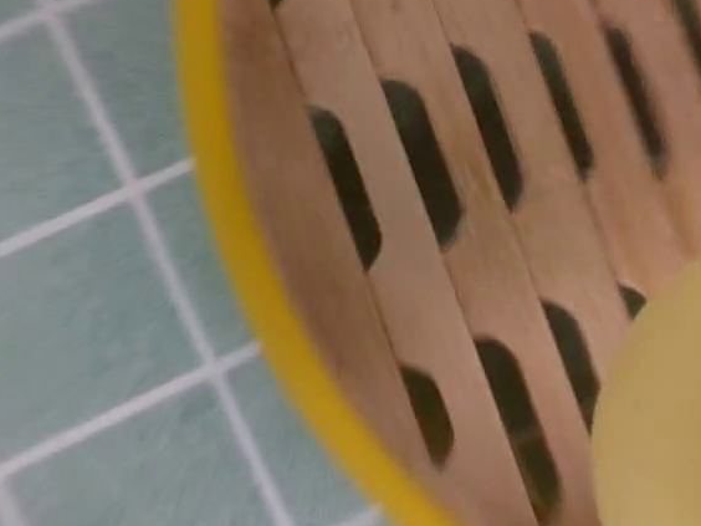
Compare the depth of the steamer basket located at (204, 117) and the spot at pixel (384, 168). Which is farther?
spot at pixel (384, 168)
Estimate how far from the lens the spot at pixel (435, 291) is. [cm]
20.2
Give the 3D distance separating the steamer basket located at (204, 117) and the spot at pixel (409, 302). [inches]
2.1
